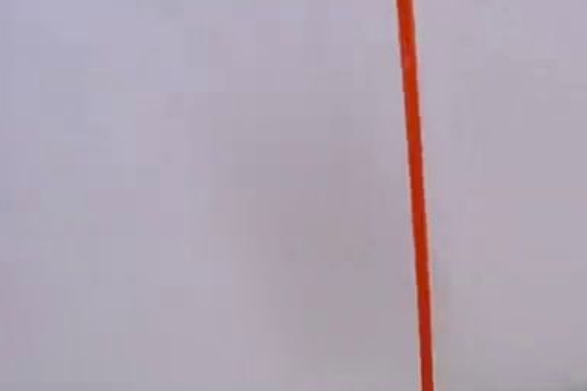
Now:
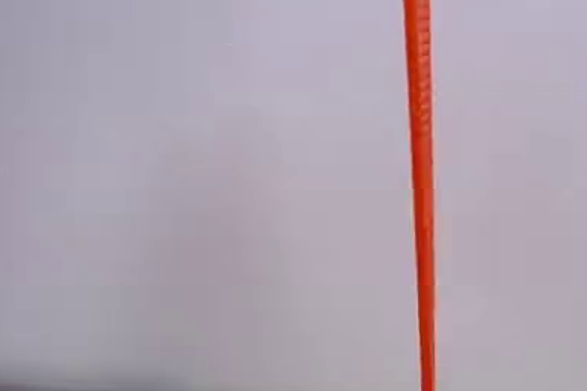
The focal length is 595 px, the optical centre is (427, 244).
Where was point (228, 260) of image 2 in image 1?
[14, 333]
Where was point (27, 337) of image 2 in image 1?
out of view
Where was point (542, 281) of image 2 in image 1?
[452, 235]
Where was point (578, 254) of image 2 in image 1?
[486, 188]
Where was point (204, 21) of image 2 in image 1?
out of view
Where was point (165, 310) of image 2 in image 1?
out of view
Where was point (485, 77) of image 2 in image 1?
out of view
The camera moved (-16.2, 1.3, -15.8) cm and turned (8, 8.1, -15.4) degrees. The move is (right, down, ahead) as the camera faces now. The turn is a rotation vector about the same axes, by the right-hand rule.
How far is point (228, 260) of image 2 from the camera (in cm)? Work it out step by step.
Match in image 1: (14, 333)
Lens distortion: too large to triangulate
Estimated depth ≈ 48.3 cm
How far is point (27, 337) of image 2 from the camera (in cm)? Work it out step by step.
Match in image 1: out of view, so can't triangulate
Estimated depth ≈ 48.0 cm
